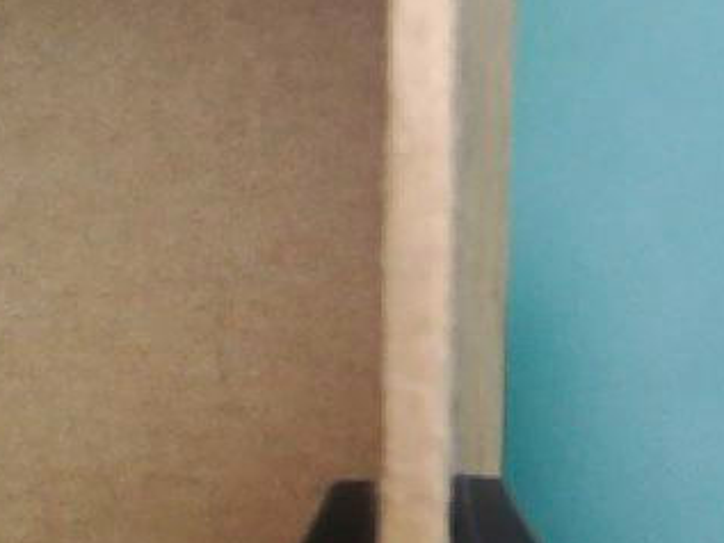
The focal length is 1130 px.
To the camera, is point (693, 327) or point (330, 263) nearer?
point (330, 263)

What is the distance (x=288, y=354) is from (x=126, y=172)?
39 millimetres

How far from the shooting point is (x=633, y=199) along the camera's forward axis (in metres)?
0.334

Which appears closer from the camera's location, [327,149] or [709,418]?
[327,149]

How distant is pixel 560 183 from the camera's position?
34.0 centimetres

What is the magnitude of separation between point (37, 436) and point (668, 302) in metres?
0.198

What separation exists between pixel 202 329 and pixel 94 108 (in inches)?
1.56

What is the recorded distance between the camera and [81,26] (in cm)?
18.3

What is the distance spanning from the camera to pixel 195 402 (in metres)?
0.183

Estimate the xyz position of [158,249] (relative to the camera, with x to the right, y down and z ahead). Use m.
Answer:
(-0.033, -0.004, 0.183)

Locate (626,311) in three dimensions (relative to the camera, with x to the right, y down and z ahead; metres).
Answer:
(0.077, 0.012, 0.325)

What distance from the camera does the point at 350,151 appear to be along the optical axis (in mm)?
178

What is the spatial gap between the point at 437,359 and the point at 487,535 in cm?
2.8

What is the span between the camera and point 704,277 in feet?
1.061

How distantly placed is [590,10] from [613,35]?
0.038 ft

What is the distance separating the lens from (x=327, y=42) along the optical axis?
17.8 cm

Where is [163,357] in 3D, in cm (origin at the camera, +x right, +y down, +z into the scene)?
(-3.2, 1.4, 18.3)

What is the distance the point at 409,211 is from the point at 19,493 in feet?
0.413

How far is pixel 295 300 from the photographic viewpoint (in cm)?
18.0

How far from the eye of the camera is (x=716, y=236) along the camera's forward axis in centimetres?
32.6

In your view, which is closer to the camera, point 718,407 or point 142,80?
point 142,80
